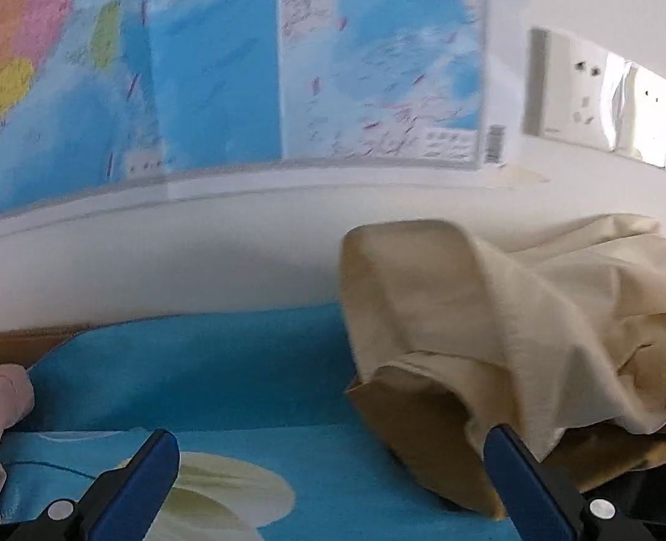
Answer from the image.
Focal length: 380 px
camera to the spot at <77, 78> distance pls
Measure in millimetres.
190 millimetres.
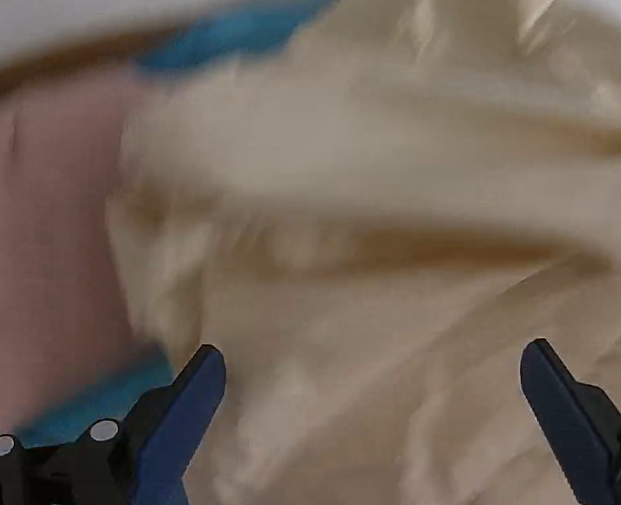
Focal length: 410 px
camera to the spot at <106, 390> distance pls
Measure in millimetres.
166 millimetres.
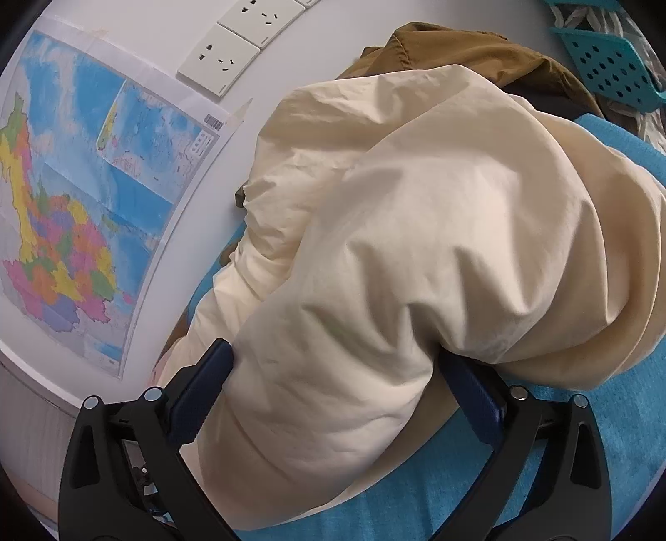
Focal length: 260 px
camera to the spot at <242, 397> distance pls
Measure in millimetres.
95 millimetres.
